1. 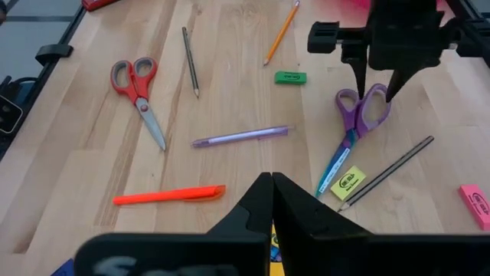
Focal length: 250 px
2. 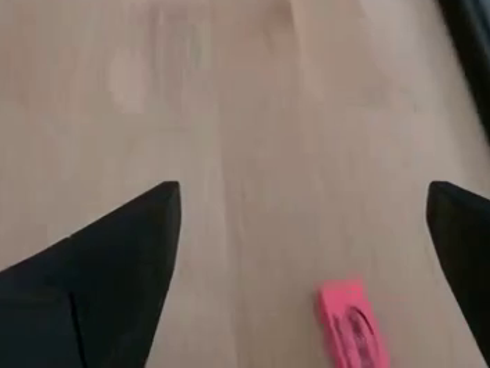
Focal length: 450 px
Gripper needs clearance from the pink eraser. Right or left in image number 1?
Left.
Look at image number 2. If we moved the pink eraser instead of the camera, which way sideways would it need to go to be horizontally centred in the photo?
Left.
